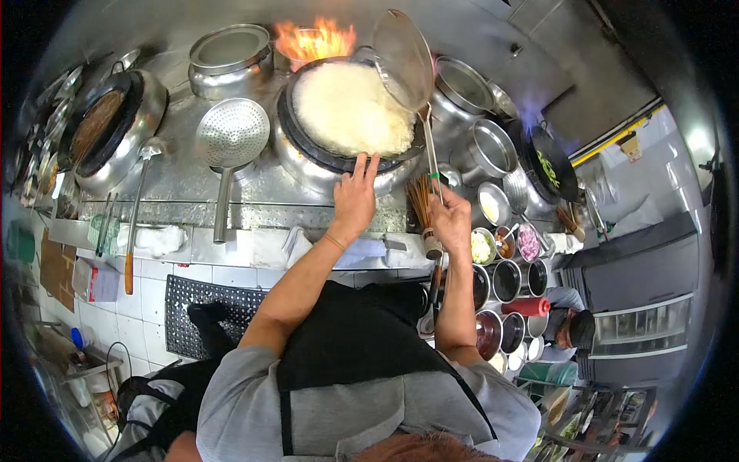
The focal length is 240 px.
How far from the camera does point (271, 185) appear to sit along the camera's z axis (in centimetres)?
66.0

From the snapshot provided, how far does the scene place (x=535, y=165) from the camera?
87.9cm

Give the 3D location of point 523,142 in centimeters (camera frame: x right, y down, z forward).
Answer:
(74.6, -37.9, 89.9)

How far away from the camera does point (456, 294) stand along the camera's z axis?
40.1 centimetres

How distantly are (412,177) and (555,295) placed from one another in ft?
3.480

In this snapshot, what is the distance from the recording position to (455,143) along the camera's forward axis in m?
1.010

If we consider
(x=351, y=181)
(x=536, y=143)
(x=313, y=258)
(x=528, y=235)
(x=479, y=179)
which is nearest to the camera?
(x=313, y=258)

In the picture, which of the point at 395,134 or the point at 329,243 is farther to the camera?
the point at 395,134

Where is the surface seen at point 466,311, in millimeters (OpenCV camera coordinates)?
(190, 167, 400)

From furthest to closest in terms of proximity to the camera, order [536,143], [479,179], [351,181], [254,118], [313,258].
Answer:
[536,143], [479,179], [254,118], [351,181], [313,258]

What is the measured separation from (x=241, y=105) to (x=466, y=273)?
74.5cm

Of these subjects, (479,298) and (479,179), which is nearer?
(479,298)

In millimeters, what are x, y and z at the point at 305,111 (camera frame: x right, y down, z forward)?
(-161, -297, 571)

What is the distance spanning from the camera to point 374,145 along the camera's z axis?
23.24 inches

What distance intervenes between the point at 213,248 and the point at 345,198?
37.8 cm

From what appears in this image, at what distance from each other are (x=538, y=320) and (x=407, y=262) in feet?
1.931

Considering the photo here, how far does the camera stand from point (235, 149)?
628 millimetres

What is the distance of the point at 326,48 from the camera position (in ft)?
1.993

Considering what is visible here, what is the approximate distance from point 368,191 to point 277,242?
26.7cm

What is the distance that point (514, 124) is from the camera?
1022 millimetres

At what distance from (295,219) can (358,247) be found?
0.205 meters

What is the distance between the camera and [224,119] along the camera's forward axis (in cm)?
58.5

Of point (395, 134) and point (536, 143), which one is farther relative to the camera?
point (536, 143)
